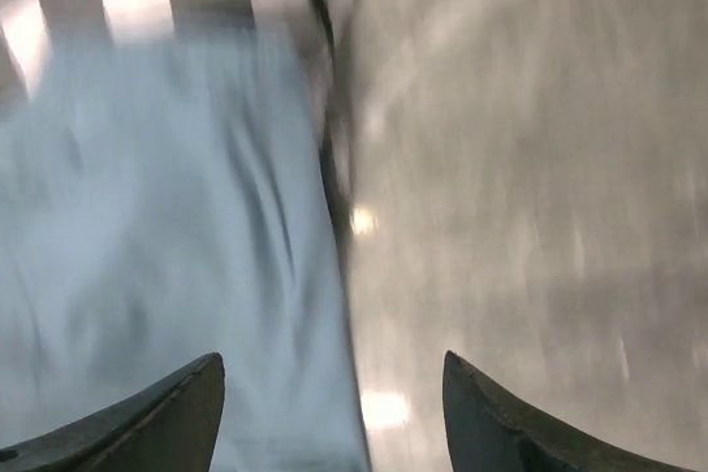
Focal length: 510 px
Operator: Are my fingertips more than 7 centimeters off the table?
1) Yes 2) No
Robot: 1
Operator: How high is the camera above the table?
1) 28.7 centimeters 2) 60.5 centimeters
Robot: 1
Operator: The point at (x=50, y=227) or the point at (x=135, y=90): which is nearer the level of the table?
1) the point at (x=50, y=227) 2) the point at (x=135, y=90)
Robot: 1
